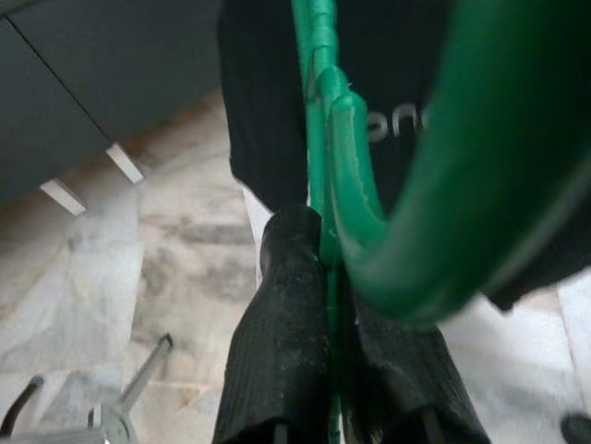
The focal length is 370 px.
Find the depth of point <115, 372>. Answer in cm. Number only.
81.6
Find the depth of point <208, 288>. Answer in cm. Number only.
88.0
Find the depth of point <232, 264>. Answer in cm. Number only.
90.3
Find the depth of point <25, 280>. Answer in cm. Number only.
98.3
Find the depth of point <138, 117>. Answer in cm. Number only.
86.4
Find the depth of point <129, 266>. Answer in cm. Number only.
94.7
